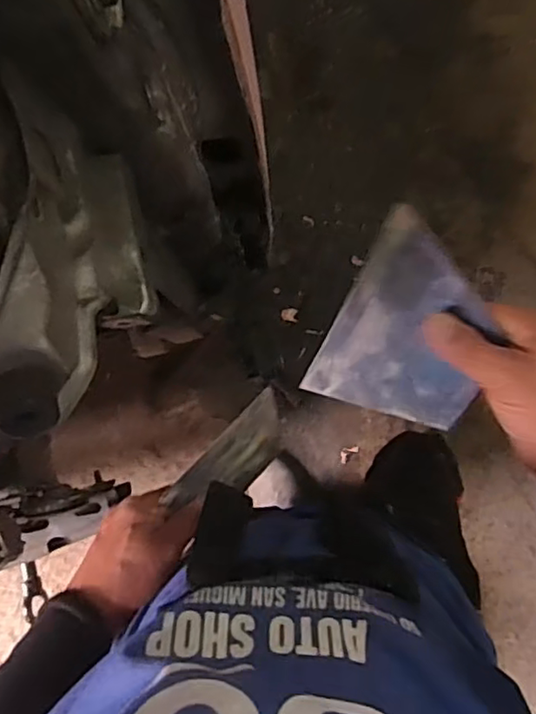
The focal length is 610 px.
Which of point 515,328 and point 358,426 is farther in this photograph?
point 358,426

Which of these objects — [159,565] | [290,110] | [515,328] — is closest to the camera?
[515,328]

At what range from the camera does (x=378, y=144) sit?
1.252 m

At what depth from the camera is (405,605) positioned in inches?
12.63

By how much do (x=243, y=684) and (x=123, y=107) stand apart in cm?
26.8

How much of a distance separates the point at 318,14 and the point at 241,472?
4.083 feet

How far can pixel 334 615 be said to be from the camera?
0.302 m

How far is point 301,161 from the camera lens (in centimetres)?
133.2

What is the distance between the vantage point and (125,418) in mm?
1290

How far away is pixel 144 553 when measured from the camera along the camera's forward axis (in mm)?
443

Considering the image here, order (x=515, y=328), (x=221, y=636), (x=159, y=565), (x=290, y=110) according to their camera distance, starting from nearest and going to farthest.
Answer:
1. (x=221, y=636)
2. (x=515, y=328)
3. (x=159, y=565)
4. (x=290, y=110)

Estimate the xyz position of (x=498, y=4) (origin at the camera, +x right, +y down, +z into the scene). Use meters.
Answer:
(0.544, -0.829, 1.404)

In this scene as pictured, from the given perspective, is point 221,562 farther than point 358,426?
No

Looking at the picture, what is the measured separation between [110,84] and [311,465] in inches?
41.75

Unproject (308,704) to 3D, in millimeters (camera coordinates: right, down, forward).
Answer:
(17, 137, 239)

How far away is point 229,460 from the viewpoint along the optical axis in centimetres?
50.6

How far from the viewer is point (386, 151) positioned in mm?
1246

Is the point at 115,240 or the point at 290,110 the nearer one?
the point at 115,240

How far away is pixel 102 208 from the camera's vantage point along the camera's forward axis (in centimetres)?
31.1

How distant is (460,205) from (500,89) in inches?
17.69

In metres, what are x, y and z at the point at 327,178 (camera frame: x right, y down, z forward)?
(0.132, -0.384, 1.314)

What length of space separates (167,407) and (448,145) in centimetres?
88.6

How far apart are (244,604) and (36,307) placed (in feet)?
0.577
